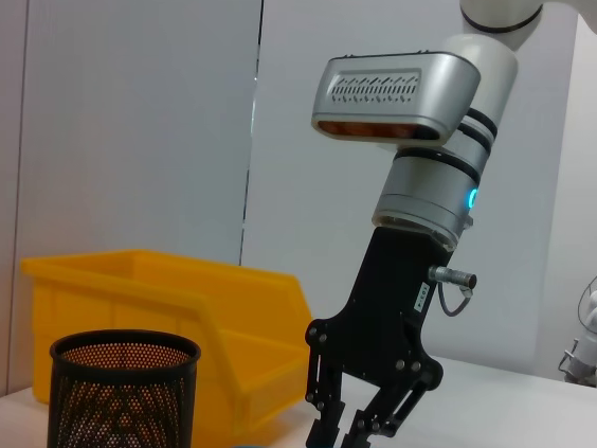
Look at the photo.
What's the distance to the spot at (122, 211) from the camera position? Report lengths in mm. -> The camera is separated from the spot at (122, 211) by 681 millimeters.
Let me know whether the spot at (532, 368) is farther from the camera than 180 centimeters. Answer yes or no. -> No.
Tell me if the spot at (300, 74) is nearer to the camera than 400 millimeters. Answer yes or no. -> No.
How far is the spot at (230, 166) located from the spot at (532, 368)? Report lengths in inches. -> The distance of the spot at (230, 166) from the spot at (532, 368) is about 18.4 inches.
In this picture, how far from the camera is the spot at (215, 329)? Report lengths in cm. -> The distance from the camera to the spot at (215, 329) is 44.4 centimeters.
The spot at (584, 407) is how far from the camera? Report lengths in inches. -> The camera sees the spot at (584, 407) at a depth of 26.7 inches.
